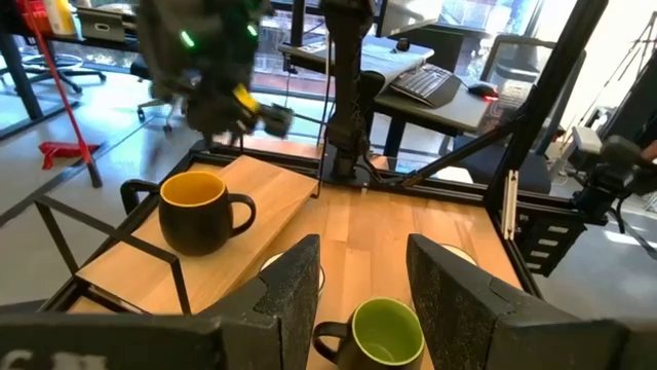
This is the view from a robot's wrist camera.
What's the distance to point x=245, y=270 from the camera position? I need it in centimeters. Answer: Around 53.2 centimeters.
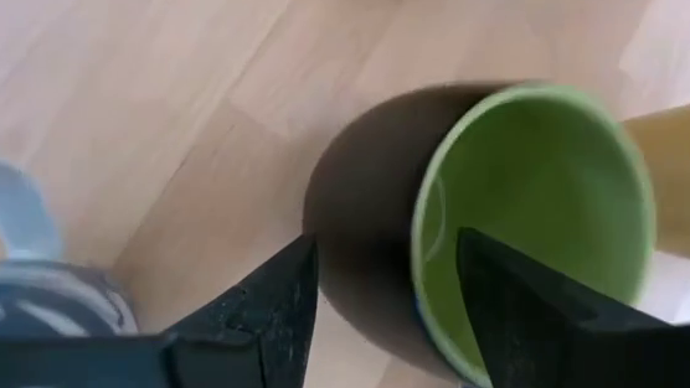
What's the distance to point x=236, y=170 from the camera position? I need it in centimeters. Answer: Around 17.9 centimeters.
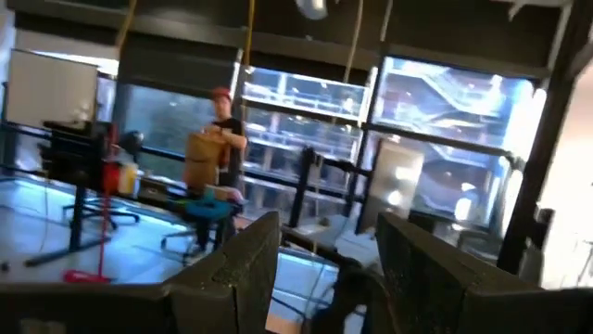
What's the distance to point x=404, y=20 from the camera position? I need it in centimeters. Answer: Around 334.9 centimeters.
